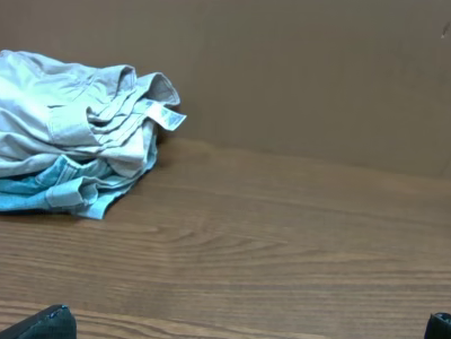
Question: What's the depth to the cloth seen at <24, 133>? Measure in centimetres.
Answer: around 37.3 cm

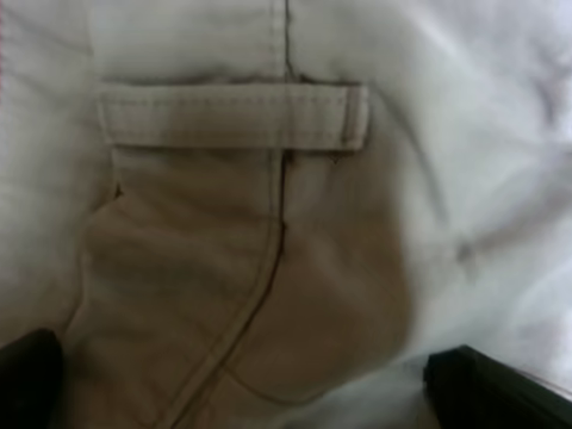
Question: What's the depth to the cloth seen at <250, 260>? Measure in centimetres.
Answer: around 8.7 cm

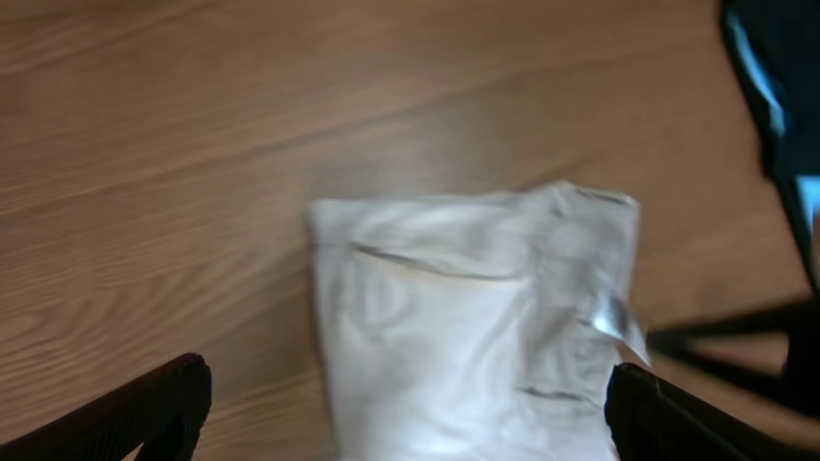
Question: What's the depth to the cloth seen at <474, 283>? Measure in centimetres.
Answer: around 33.9 cm

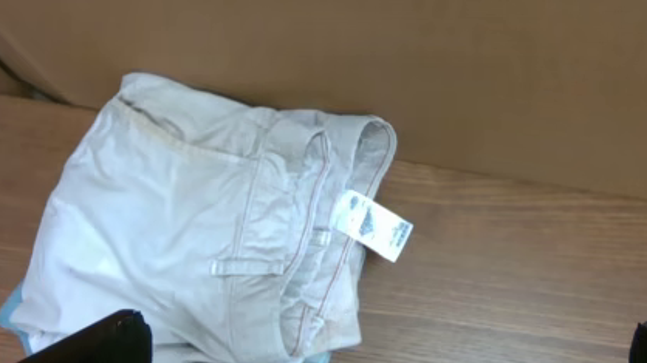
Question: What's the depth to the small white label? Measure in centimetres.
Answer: around 43.6 cm

